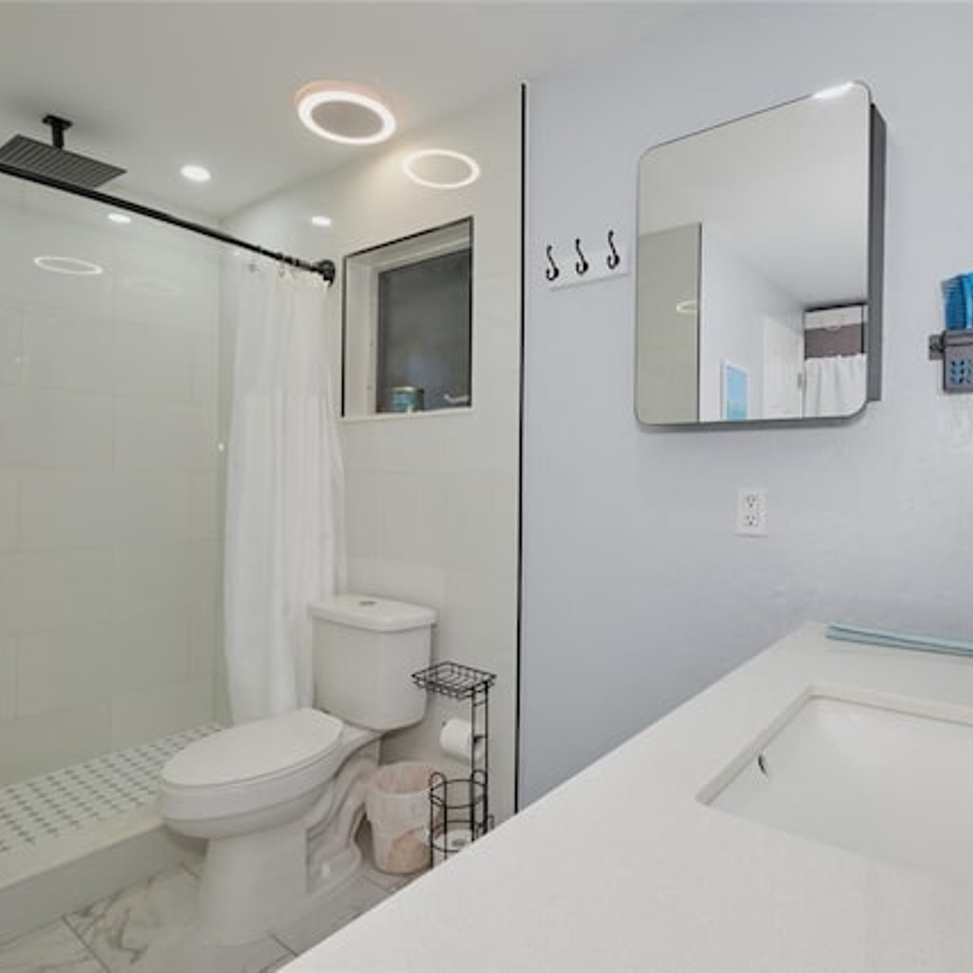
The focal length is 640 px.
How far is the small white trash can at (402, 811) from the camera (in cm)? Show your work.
Edges: (399, 761), (396, 875)
Real size ~ 34.0 cm
Size in the image = sqrt((399 - 396)**2 + (875 - 761)**2) = 114 px
Depth = focal length * real size / size in the image = 640 * 34.0 / 114 = 190.9 cm
